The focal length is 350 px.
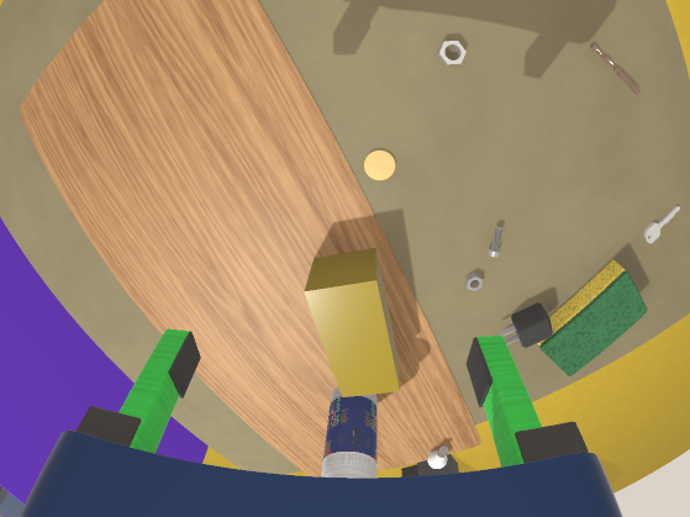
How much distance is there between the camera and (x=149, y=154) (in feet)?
0.811

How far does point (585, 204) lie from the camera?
0.797 feet

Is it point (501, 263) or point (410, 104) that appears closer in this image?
point (410, 104)

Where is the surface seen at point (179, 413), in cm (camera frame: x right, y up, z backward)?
(-22.7, -21.4, -41.6)

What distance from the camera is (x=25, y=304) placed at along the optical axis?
413 millimetres

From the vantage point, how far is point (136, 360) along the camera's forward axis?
0.371 metres

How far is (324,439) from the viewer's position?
409 millimetres

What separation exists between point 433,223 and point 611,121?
17.3 cm

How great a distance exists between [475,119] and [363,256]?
5.16 inches

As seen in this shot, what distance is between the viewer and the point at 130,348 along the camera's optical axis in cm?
36.1

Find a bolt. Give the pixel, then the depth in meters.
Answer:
(495,243), 0.259 meters

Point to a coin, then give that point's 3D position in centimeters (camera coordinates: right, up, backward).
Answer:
(379, 164), at (2.4, 6.6, -24.2)

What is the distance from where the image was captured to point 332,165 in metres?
0.246

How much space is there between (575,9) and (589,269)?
22.4 cm

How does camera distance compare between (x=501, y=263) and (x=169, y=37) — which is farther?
(x=501, y=263)

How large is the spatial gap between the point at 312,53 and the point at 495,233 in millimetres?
189

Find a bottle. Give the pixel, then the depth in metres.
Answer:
[351,437], 0.293 metres

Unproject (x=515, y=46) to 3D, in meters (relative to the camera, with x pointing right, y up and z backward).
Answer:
(0.118, 0.147, -0.193)

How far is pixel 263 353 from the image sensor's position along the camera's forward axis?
33.9cm

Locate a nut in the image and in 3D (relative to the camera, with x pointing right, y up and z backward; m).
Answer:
(473, 285), at (0.108, -0.023, -0.283)

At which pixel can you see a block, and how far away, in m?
(354, 322), 0.251 m

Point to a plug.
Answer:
(530,326)
